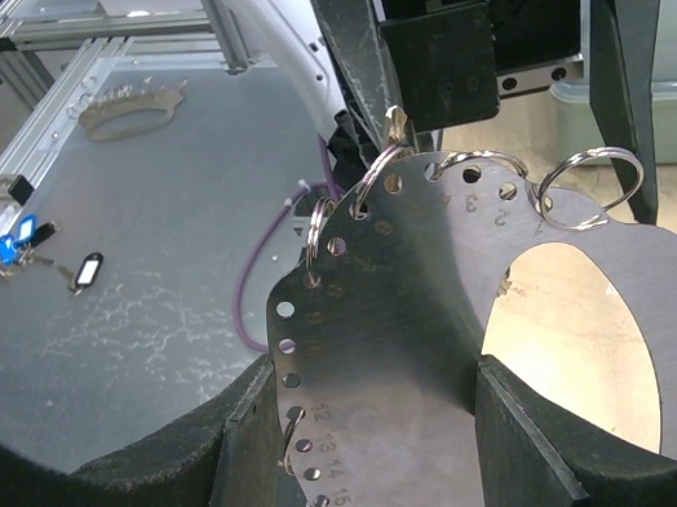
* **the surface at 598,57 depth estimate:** 17.1 centimetres.
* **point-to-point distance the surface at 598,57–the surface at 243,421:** 15.5 centimetres.
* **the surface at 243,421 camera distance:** 9.3 centimetres.
